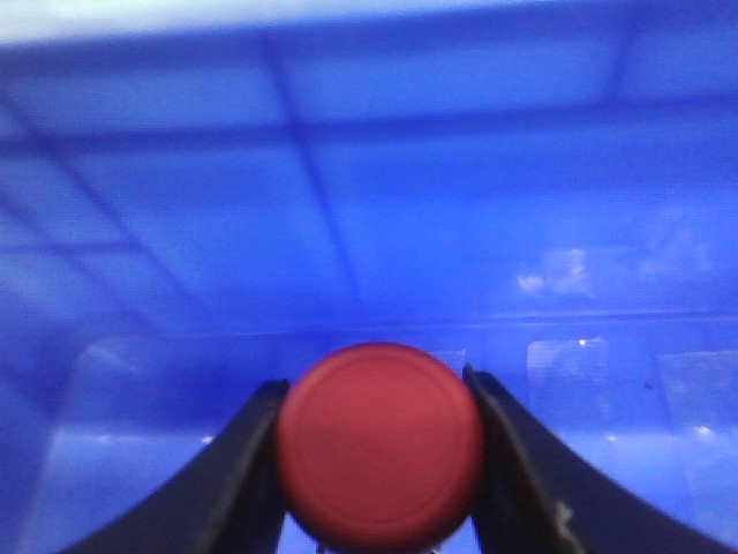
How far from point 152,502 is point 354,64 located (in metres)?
0.092

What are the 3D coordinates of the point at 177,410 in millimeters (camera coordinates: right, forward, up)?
(-79, 241, -62)

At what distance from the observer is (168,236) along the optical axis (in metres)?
0.184

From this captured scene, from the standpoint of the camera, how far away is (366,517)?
0.092m

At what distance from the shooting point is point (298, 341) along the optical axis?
24.9 cm

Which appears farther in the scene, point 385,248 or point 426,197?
point 385,248

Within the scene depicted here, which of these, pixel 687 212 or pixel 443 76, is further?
pixel 687 212

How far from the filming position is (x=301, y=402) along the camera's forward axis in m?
0.102

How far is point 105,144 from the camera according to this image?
147 mm

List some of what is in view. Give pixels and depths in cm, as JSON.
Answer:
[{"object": "red button", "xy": [378, 444], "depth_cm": 9.8}]

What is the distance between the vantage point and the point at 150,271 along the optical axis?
0.205m

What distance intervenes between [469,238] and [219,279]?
9.3cm

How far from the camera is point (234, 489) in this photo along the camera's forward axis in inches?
2.97

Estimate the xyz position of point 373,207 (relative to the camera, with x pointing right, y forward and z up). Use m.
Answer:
(0.002, 0.167, 0.017)

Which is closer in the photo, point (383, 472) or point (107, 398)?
point (383, 472)

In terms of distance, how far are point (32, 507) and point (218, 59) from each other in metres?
0.199

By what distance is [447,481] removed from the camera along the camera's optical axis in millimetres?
95

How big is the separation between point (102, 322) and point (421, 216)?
15.3 cm
